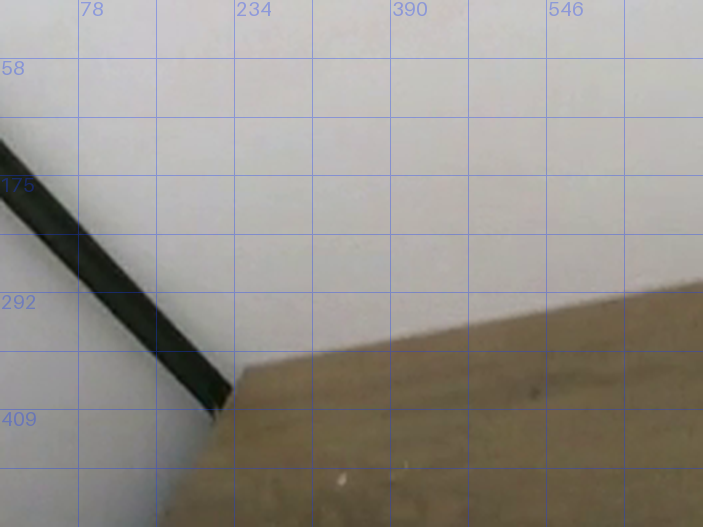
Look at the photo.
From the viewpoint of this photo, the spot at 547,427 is 0.761 m away.
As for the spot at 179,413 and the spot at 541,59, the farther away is the spot at 179,413.
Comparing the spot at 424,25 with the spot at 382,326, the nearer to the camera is the spot at 424,25.
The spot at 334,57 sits 0.767 m from the camera.
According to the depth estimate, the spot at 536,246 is 0.824 m from the camera.
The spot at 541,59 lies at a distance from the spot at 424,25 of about 0.083 m.
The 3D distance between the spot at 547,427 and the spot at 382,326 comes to 0.244 m.
